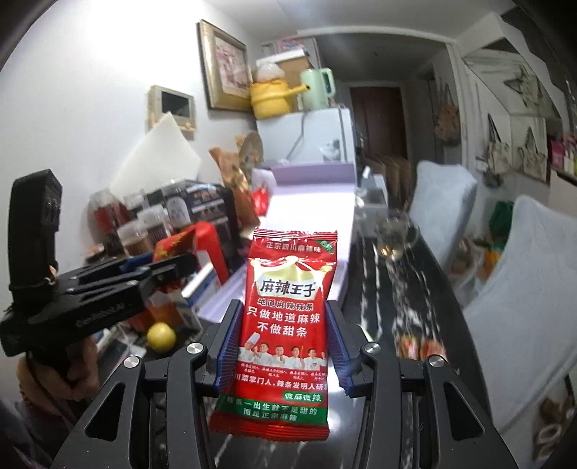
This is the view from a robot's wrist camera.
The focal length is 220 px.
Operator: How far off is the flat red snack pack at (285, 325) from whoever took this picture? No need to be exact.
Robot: approximately 110 millimeters
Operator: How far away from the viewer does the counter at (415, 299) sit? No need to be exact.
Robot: approximately 381 millimeters
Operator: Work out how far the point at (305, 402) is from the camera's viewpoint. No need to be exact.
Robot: approximately 87 millimeters
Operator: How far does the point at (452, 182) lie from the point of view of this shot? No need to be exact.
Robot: approximately 620 millimeters
